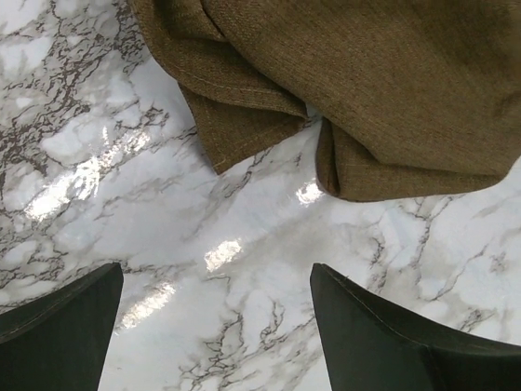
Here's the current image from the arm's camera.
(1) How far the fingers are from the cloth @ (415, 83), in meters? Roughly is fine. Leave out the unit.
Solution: 0.15
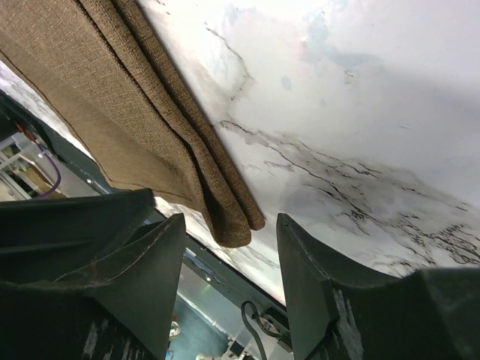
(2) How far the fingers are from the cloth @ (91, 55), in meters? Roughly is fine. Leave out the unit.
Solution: 0.11
